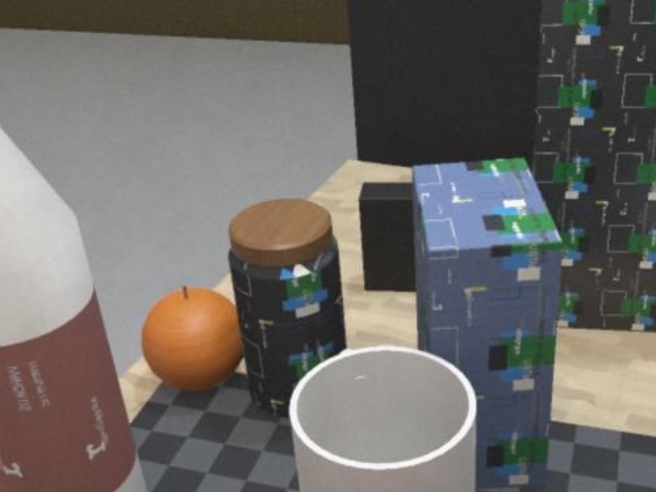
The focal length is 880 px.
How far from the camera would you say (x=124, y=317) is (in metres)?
2.26

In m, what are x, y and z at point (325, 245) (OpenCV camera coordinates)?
(-0.002, 0.000, 0.513)

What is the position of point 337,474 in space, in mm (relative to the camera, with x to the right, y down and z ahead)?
(4, 102, 389)

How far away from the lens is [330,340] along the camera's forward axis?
1.768 feet

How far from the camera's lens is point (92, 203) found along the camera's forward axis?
9.373 ft

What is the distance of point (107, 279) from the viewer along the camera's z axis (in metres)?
2.43

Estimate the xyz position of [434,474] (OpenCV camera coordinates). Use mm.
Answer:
(47, 101, 388)

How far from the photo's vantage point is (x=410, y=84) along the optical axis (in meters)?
0.88

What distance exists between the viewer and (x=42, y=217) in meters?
0.39

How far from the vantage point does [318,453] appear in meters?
0.39

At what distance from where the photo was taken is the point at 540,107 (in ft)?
1.80

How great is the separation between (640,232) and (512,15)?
303mm

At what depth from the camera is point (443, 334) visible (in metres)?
0.44

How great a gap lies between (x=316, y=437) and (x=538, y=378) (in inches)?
4.73
